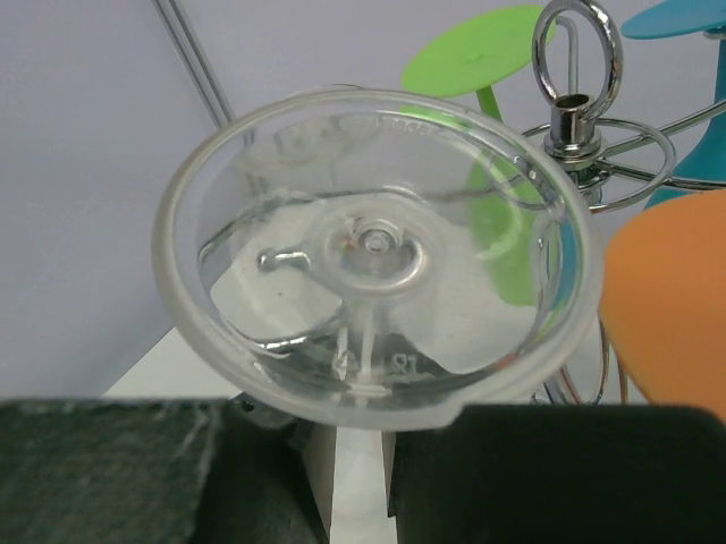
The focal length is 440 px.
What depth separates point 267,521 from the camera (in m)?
0.051

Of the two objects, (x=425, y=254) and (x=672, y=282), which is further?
(x=425, y=254)

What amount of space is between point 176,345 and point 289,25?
48.4cm

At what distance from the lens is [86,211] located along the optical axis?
64.0cm

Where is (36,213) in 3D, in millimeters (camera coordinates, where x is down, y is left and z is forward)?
(-83, 443, 590)

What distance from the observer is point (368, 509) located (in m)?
0.394

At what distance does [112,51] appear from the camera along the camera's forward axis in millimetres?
630

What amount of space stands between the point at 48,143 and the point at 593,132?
2.244 feet

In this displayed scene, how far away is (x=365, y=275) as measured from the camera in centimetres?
12.0

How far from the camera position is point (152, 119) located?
0.694 metres

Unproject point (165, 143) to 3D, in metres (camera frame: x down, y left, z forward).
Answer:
(-0.216, 0.327, 0.719)

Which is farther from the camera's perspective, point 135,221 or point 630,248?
point 135,221

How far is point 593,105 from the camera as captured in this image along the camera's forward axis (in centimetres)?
12.6

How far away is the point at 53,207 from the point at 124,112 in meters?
0.175

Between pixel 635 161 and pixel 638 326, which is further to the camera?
pixel 635 161

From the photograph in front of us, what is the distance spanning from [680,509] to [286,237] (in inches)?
4.32

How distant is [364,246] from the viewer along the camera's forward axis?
4.97 inches
